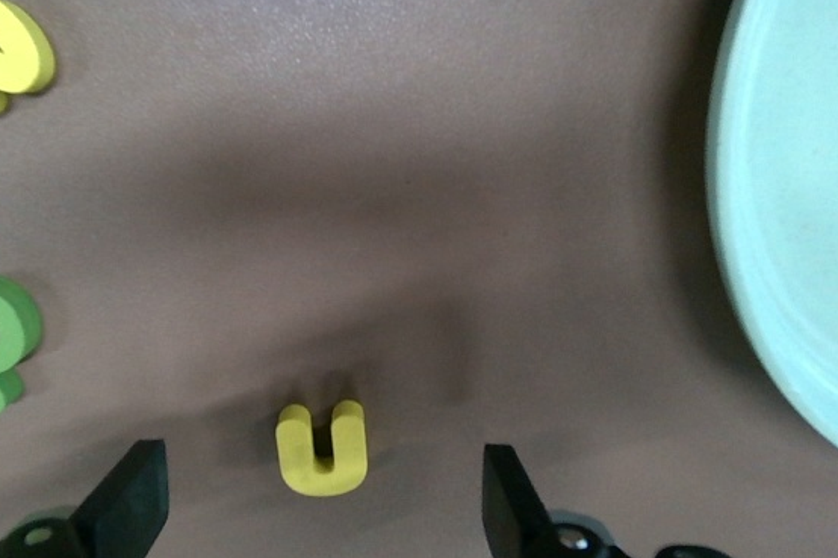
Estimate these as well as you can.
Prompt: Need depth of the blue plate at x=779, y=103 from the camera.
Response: 5.3 inches.

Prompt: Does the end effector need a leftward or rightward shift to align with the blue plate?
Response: Right.

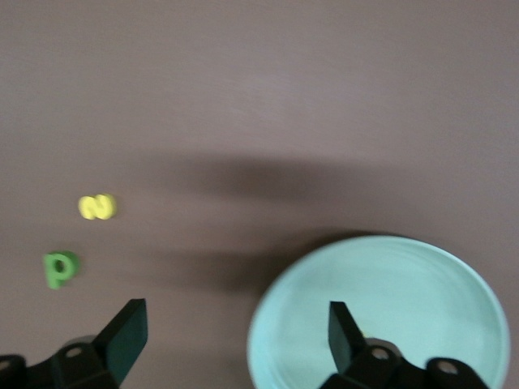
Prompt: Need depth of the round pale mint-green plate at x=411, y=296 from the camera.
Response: 10.0 inches.

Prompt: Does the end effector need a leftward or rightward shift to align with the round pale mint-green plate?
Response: Right.

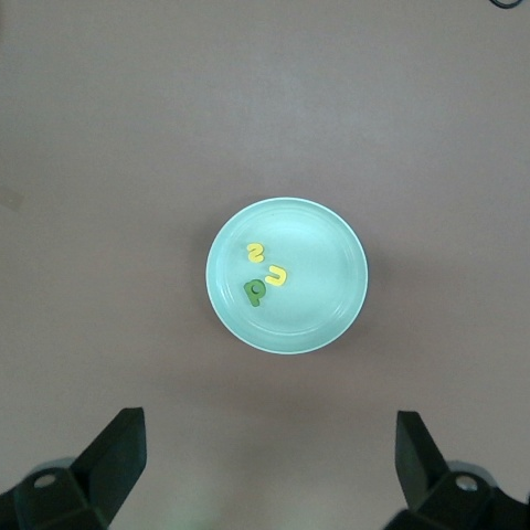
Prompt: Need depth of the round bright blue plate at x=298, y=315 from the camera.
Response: 21.7 inches.

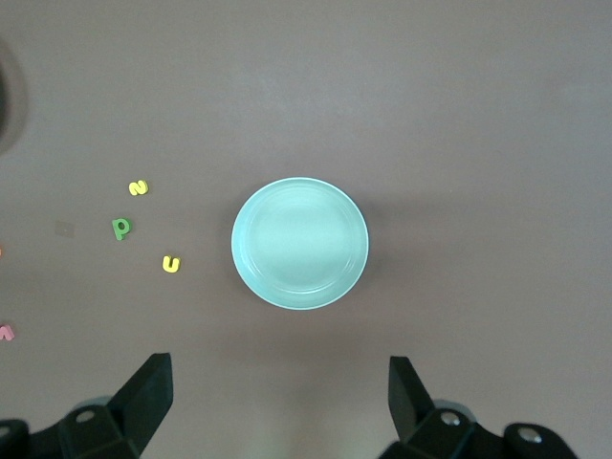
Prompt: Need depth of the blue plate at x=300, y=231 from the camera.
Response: 21.6 inches.

